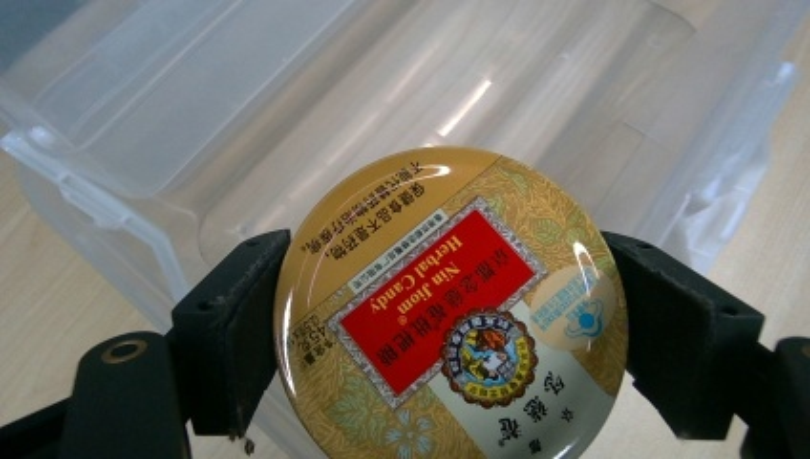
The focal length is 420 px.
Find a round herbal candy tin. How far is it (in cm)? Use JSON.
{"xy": [451, 312], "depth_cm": 7.6}
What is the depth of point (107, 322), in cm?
21.9
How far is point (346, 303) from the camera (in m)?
0.076
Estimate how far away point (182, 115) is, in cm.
25.8
